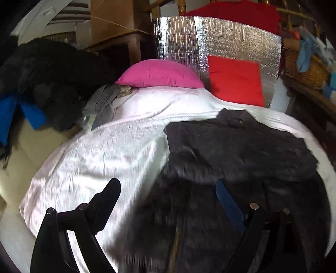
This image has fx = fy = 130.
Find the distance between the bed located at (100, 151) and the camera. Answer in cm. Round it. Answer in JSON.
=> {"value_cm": 37}
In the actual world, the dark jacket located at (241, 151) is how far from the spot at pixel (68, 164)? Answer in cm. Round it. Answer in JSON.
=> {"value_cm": 50}
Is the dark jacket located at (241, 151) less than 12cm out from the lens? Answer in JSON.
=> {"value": false}
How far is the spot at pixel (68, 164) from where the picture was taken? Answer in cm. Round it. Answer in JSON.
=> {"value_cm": 34}
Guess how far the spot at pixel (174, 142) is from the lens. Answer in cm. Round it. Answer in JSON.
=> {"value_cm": 31}
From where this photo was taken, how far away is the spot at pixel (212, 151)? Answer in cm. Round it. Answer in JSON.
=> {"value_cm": 27}
